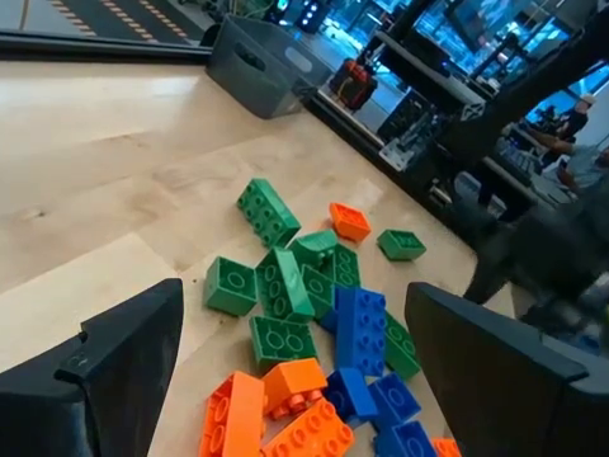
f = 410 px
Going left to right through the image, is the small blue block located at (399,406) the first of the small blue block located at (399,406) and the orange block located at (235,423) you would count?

no

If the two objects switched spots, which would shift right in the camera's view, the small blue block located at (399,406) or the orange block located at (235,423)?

the orange block

